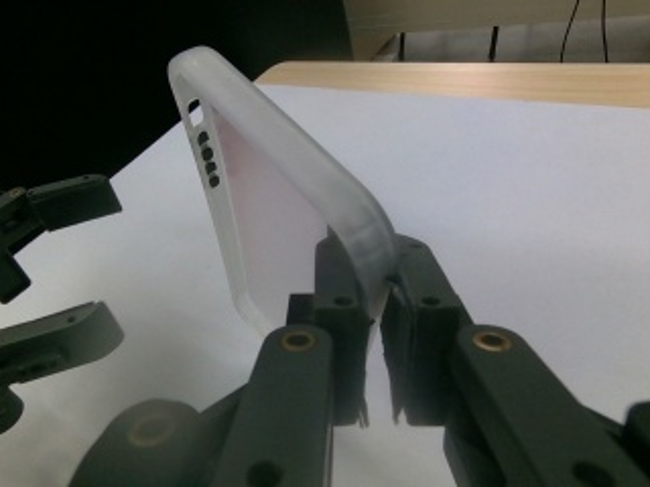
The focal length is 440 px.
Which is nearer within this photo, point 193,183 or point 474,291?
point 474,291

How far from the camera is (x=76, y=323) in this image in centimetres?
15.8

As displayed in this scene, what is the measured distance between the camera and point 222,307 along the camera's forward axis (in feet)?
1.025

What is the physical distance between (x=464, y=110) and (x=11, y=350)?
361 millimetres

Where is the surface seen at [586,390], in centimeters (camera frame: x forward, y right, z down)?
(20.3, 12.2, 6.9)

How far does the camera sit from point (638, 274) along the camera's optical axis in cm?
23.3

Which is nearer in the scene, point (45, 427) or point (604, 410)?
point (604, 410)

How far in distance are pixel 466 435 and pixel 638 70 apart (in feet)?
1.471

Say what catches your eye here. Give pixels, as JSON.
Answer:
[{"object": "case", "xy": [291, 203]}]

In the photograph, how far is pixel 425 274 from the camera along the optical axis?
0.087 metres

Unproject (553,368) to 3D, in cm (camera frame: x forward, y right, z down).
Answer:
(21.5, 11.2, 6.1)

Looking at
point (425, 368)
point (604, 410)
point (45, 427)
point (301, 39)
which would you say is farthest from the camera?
point (301, 39)

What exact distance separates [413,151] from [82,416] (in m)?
0.310

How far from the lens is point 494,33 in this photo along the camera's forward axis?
5.941 feet

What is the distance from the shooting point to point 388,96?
0.439 m

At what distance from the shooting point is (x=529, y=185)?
0.302 meters

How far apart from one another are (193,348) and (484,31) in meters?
2.046

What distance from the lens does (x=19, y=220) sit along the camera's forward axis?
22.9cm
